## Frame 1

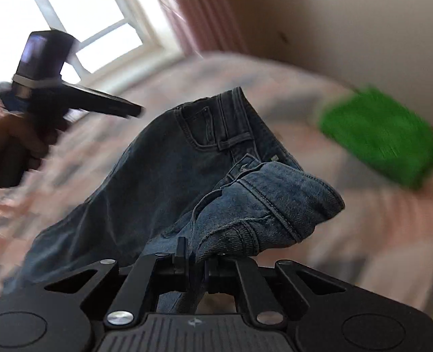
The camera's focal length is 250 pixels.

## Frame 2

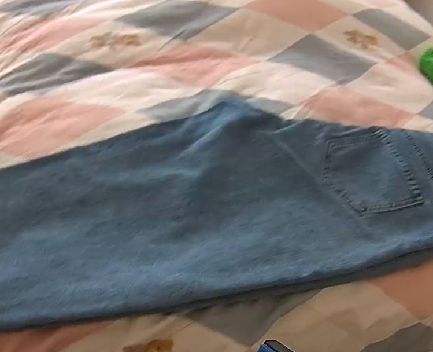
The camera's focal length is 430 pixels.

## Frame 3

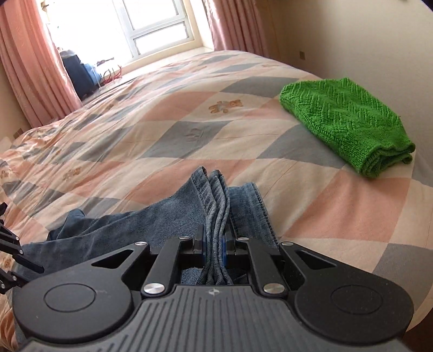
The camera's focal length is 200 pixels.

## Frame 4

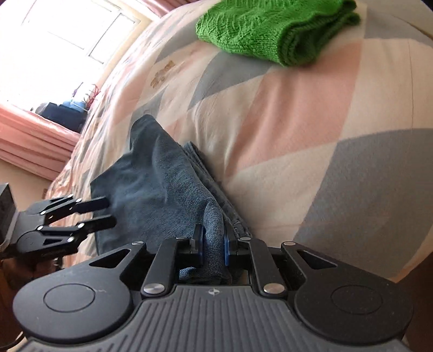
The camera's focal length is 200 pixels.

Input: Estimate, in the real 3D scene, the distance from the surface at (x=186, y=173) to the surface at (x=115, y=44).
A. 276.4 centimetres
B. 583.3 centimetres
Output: A
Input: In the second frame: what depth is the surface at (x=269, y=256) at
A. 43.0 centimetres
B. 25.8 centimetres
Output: A
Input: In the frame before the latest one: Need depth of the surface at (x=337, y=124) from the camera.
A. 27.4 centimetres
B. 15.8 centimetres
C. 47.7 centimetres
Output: A
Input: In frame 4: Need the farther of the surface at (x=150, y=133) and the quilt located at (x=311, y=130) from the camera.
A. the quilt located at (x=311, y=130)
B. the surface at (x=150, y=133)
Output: B
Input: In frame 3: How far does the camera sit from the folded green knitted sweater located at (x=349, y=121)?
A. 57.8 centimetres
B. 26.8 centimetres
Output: B
